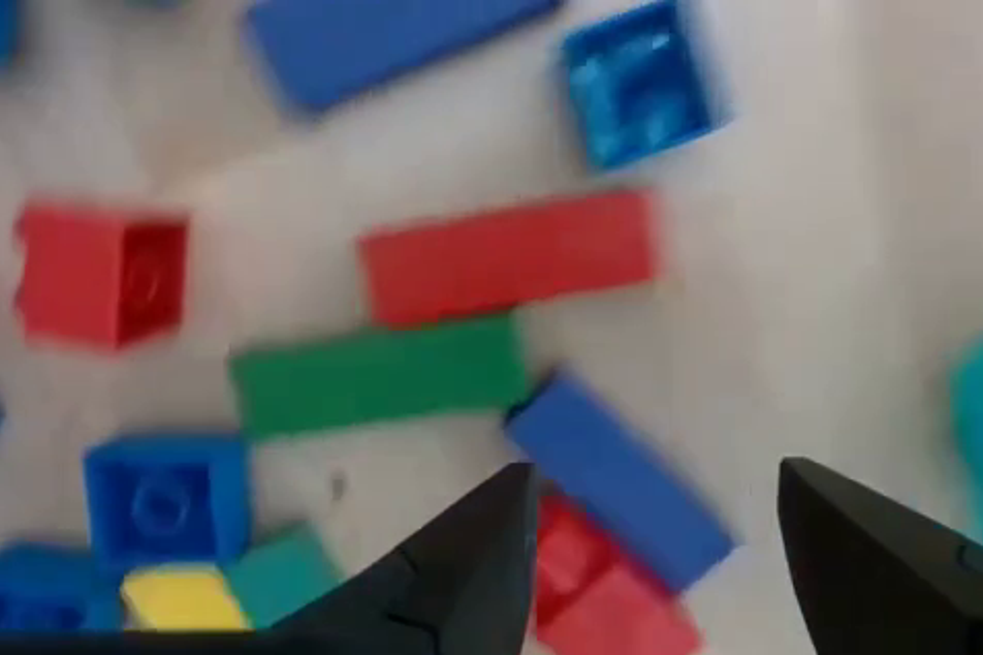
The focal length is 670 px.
The long blue block at pixel <612, 474>: how long?
=> 7.2 centimetres
I'm curious how wide the green bar at pixel <372, 375> is.
=> 2.3 centimetres
How far does the green bar at pixel <372, 375> extend at its longest?
=> 7.5 centimetres
